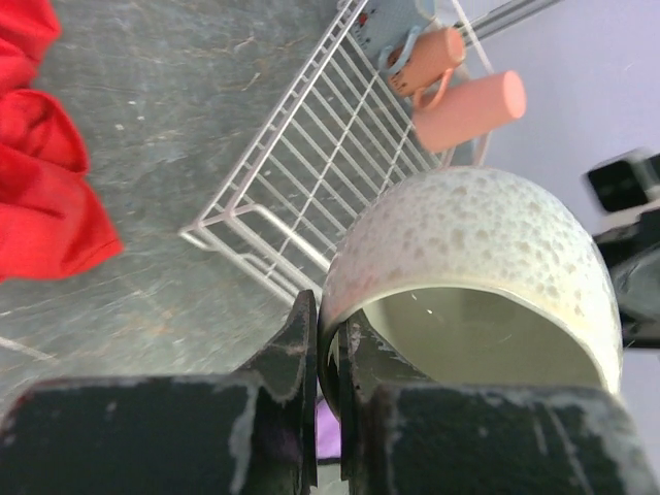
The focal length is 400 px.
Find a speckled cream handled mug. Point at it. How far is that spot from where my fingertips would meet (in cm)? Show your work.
Where the fingertips would meet: pixel (329, 299), depth: about 14.9 cm
Speckled cream handled mug: pixel (470, 268), depth: about 9.8 cm
Forward = object depth - fingertip depth = 9.8 - 14.9 = -5.1 cm
Right of the fingertips: about 3.5 cm
Down from the fingertips: about -1.4 cm
Distance = sqrt(forward^2 + right^2 + down^2) = sqrt((-5.1)^2 + 3.5^2 + (-1.4)^2) = 6.3 cm
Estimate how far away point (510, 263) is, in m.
0.099
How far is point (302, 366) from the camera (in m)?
0.084
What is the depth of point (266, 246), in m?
0.313
